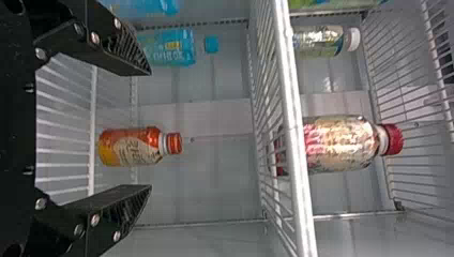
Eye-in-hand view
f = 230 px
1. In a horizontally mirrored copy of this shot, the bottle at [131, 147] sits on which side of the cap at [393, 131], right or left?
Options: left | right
right
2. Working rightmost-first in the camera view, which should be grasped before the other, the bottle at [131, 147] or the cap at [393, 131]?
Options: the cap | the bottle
the cap
